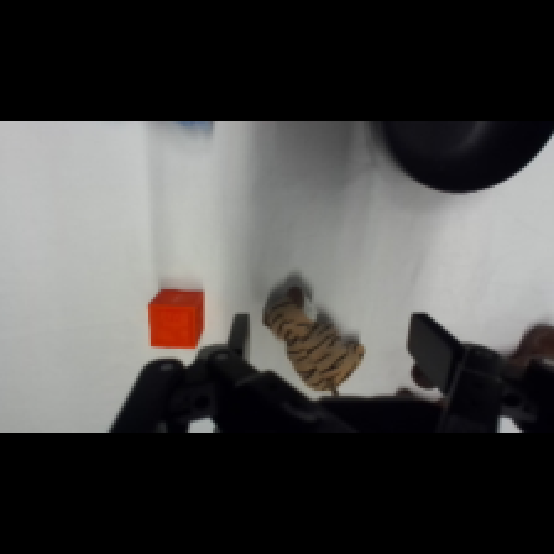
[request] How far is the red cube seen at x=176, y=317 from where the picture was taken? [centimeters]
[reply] It's about 34.6 centimeters away.
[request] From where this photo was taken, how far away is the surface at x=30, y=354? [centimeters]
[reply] Looks like 41.9 centimeters.
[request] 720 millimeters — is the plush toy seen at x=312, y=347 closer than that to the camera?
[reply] yes
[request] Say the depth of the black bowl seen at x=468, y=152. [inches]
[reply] 13.4 inches from the camera.
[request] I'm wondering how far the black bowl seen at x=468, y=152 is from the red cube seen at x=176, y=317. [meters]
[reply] I'd say 0.385 meters.
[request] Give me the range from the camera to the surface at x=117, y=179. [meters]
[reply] About 0.353 meters from the camera.
